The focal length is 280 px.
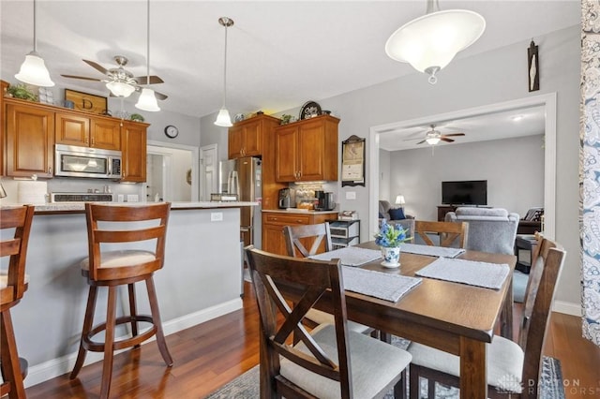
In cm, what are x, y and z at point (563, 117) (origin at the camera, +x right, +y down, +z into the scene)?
(246, -77, 257)

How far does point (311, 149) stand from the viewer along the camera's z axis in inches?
165

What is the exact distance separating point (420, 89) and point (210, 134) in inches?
152

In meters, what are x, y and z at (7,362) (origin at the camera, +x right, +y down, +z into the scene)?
(-1.33, 0.74, 1.25)

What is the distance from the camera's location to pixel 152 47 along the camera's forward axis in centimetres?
295

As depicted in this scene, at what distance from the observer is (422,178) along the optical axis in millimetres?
8445

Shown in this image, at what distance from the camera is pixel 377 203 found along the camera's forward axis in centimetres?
387

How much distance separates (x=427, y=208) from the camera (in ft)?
27.4

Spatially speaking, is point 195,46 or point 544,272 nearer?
point 544,272

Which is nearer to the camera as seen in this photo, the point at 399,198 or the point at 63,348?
the point at 63,348

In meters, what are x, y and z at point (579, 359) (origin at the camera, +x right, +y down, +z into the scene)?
(1.91, 1.09, 1.88)

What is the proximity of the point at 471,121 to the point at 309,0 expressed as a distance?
4.69m

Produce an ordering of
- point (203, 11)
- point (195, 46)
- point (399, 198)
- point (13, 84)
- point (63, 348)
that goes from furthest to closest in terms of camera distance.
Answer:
point (399, 198) > point (13, 84) > point (195, 46) > point (203, 11) > point (63, 348)

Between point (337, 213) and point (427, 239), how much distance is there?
1987 millimetres

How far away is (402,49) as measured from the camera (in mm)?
1514

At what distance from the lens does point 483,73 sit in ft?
9.84

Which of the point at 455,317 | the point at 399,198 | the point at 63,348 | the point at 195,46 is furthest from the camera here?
the point at 399,198

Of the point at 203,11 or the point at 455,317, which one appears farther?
the point at 203,11

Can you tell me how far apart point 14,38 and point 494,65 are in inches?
196

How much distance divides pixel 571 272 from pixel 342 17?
3.14 m

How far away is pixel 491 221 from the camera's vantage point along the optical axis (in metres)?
3.75

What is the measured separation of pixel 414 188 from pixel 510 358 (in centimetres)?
807

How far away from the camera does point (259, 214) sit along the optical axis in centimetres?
474
